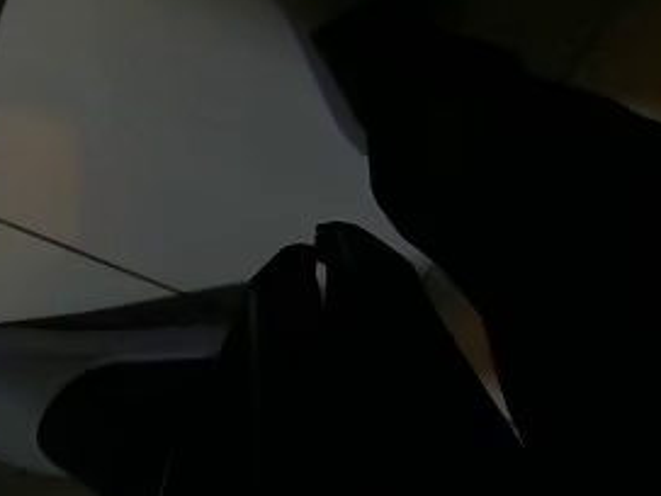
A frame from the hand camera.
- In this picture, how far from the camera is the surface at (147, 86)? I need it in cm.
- The distance between the lens and the surface at (147, 86) is 58.9cm.
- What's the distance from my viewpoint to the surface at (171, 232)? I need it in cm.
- The surface at (171, 232) appears at a camera distance of 65.5cm.
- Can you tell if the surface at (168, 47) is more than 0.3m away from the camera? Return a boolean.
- true
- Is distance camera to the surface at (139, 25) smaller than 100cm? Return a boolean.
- true
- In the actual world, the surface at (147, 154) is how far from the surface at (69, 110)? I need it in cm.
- The distance of the surface at (147, 154) from the surface at (69, 110) is about 5.7cm.
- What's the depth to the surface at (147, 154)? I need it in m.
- The range from the camera to the surface at (147, 154) is 0.617m.
